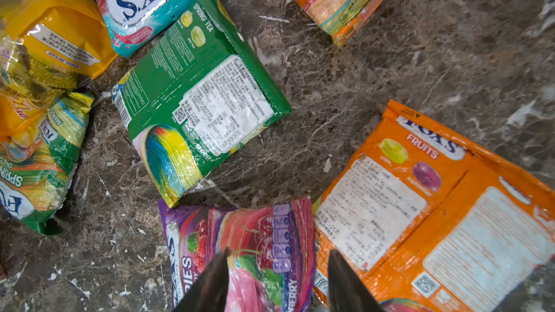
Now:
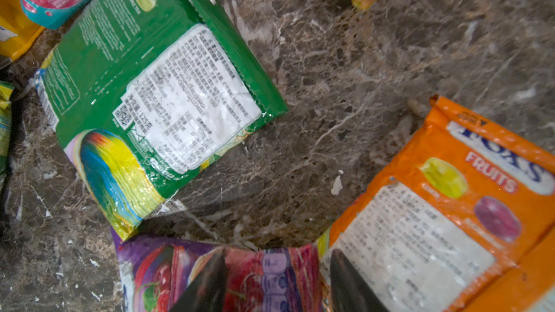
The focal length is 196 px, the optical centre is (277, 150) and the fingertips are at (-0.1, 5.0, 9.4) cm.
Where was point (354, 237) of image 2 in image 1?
[337, 195]
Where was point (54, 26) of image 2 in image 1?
[128, 55]
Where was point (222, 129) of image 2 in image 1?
[246, 124]
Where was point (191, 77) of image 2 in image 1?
[227, 89]
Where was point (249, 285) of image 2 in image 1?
[262, 224]
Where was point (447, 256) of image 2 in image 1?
[397, 203]
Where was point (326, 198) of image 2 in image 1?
[320, 175]
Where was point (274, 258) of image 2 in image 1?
[281, 206]
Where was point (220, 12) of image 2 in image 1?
[247, 47]
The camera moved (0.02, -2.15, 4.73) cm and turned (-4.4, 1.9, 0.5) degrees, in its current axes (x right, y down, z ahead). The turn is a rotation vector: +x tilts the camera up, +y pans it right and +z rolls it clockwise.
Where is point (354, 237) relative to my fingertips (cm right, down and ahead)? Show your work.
Match in image 1: (337, 195)
Lens distortion: small
Without the rotation = (337, 195) rotated by (4.4, -1.9, -0.5) degrees = (329, 179)
Shift in y = 179 - 237 = -58 px
Pixels from centre = 179 - 150 = 29 px
Depth = (focal length * move down - pixels from centre * move ahead) / shift = (196 * (-2.15) - 29 * 4.73) / (-58) = (-421.4 - 137.17) / (-58) = -558.57 / (-58) = 9.6 cm
Right of the camera: about 3.8 cm
Down from the camera: about 4.0 cm
Offset = (right, down, depth) - fingertips = (3.8, 4.0, 9.6) - (-0.1, 5.0, 9.4) = (3.9, -1.0, 0.2) cm
Would the fingertips close on that exact spot? maybe
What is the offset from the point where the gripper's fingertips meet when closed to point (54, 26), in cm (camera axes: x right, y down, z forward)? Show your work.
Match in image 1: (128, 55)
Lens distortion: small
Without the rotation = (128, 55) rotated by (4.4, -1.9, -0.5) degrees = (110, 34)
Shift in x = 110 - 54 = 56 px
Pixels from centre = 110 - 277 = -167 px
Depth = (focal length * move right - pixels from centre * move ahead) / shift = (196 * 0.02 - (-167) * 4.73) / 56 = (3.92 - (-789.91)) / 56 = 793.83 / 56 = 14.2 cm
Right of the camera: about -16.2 cm
Down from the camera: about -8.4 cm
Offset = (right, down, depth) - fingertips = (-16.2, -8.4, 14.2) - (-0.1, 5.0, 9.4) = (-16.1, -13.4, 4.8) cm
Would the fingertips close on that exact spot? no
